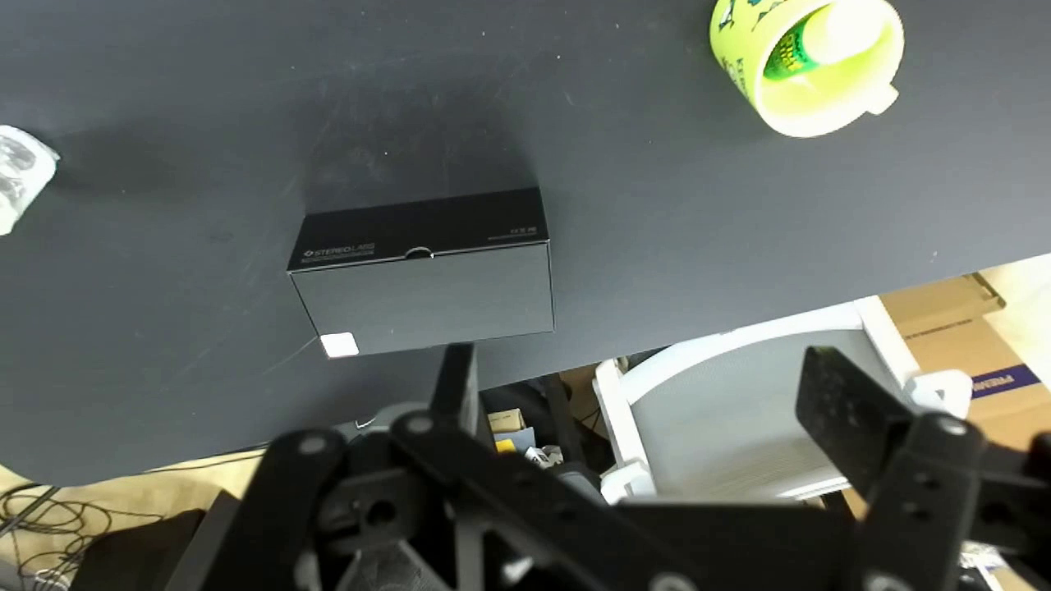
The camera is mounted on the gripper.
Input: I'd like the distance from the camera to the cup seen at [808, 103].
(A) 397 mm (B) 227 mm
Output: A
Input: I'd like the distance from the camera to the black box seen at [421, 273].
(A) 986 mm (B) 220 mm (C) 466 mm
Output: C
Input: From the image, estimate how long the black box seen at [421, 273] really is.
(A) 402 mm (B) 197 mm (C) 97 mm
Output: B
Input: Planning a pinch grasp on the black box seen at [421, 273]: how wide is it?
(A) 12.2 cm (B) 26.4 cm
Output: A
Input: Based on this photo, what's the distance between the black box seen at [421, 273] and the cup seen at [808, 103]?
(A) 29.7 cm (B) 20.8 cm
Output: A
